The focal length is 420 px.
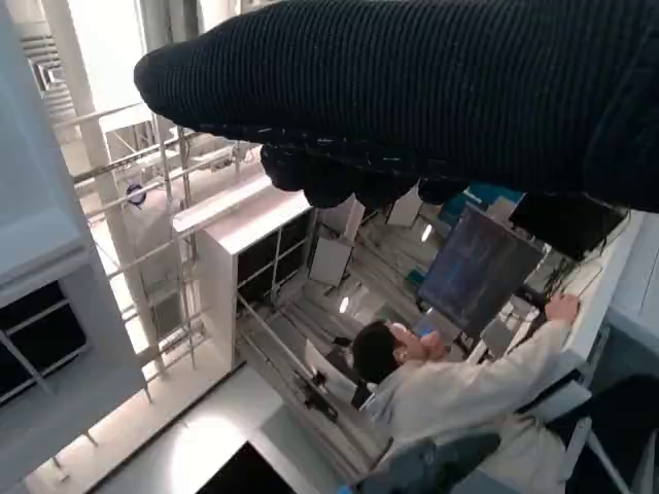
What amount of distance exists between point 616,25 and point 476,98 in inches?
0.70

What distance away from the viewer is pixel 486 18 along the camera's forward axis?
0.195 ft

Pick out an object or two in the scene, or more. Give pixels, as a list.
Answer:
- person [463, 382]

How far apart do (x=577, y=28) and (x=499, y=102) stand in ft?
0.040

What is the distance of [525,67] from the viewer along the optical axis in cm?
5.7

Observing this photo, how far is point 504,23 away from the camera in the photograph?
5.8 cm

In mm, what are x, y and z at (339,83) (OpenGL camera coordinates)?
(2, 27, -69)

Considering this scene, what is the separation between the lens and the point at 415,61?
64 mm

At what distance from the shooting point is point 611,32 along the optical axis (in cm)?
5.2

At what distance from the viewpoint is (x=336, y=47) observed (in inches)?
2.65

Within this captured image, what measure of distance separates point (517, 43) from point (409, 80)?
0.016 meters

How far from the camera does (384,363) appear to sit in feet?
3.895

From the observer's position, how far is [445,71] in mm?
62

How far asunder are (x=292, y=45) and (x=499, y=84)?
0.035 meters

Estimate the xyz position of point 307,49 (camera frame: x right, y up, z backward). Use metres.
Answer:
(-0.004, 0.033, -0.069)
